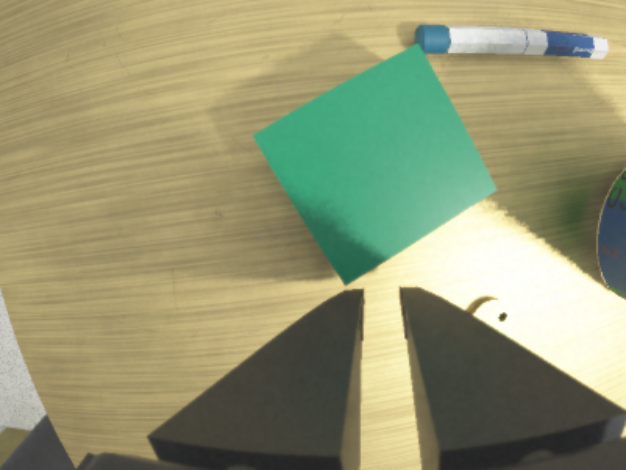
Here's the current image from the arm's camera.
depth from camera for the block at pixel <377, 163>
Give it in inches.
Looking through the camera, the block at pixel <377, 163> is about 3.9 inches away.
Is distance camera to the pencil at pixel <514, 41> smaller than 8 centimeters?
No
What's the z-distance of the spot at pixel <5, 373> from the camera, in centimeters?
Seen from the camera, the spot at pixel <5, 373> lies at a depth of 83.6 centimeters.
